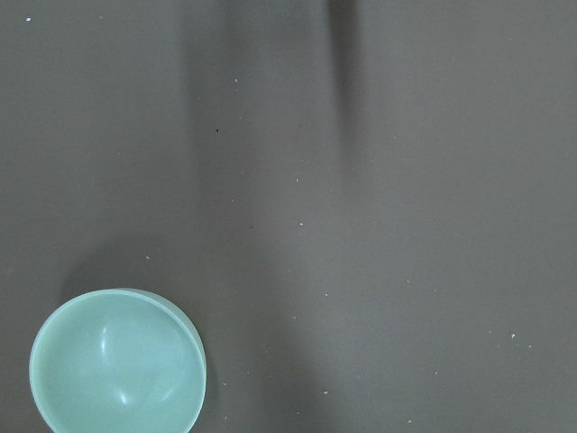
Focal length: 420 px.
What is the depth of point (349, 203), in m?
0.35
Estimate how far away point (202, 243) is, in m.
0.36
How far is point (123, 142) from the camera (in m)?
0.35
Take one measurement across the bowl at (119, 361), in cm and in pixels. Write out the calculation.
Physical size ~ 13.1 cm
Edge pixels: (30, 360), (205, 360)
Size in the image = 205 - 30 = 175 px
